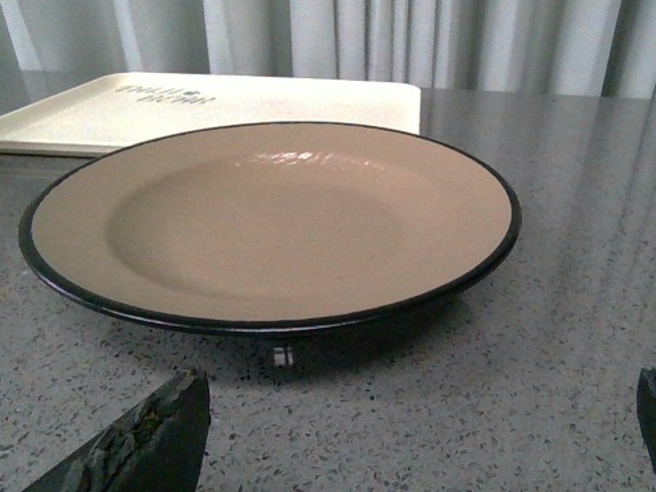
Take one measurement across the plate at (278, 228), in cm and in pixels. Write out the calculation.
Physical size ≈ 20.3 cm
Edge pixels: (20, 229), (518, 229)
Size in pixels = 518 - 20 = 498 px
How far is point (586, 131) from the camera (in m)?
0.528
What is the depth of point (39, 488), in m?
0.067
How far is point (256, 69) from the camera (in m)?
0.703
